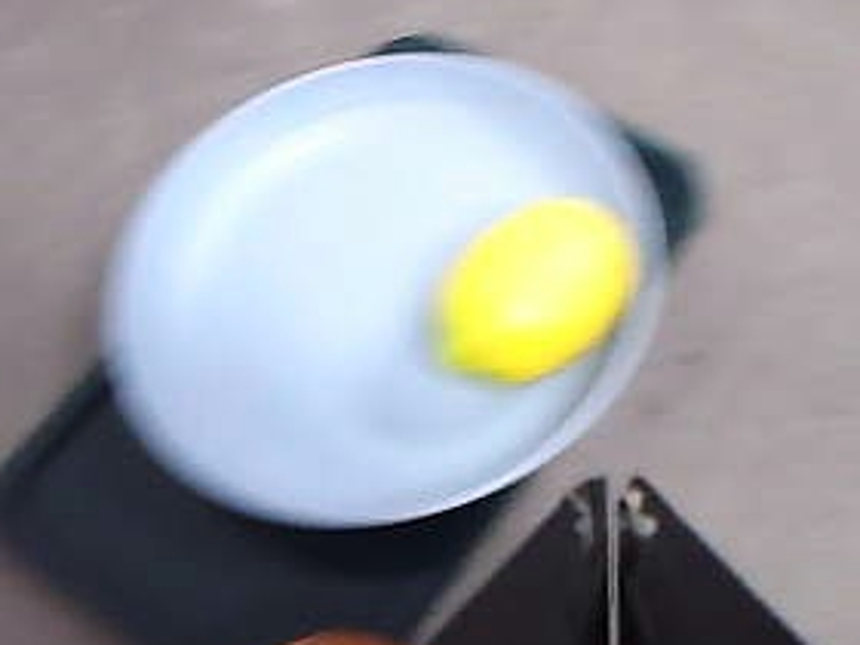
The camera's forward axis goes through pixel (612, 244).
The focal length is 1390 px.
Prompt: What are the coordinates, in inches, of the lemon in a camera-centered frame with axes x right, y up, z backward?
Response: (-1.1, -0.6, -19.0)

